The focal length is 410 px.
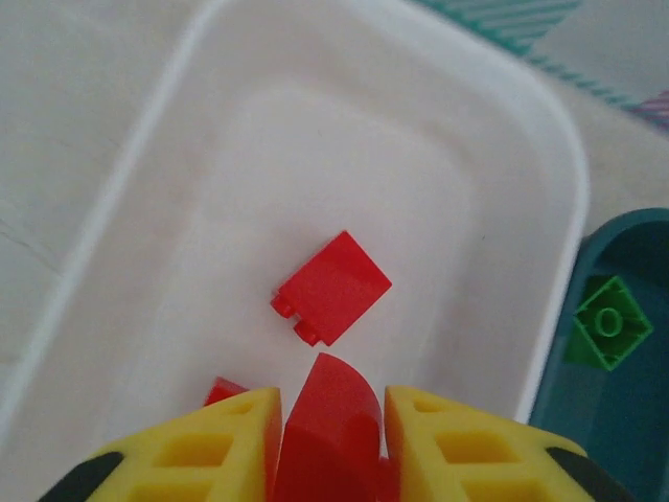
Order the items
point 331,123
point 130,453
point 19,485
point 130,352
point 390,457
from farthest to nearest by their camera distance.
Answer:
point 331,123, point 130,352, point 19,485, point 390,457, point 130,453

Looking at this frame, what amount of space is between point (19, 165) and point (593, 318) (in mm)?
271

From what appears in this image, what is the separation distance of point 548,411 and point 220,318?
0.185m

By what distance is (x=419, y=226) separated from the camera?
214mm

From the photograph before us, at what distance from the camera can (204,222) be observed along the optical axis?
193 millimetres

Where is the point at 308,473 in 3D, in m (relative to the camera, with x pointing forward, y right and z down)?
(0.085, -0.004, 0.046)

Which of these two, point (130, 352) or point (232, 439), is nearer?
point (232, 439)

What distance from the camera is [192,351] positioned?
0.189 meters

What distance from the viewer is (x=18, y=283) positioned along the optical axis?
17.9cm

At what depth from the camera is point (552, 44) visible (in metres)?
0.240

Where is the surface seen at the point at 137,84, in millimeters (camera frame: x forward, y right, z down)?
(197, -92, -81)

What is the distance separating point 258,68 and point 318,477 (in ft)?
0.537

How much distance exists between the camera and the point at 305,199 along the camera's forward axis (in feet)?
0.672

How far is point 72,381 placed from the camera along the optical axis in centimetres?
15.0

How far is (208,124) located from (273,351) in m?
0.108

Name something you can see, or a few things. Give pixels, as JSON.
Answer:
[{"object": "curved red lego", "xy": [330, 425]}]

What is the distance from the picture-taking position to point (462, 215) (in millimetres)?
215

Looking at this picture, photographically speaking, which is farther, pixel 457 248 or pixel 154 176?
pixel 457 248
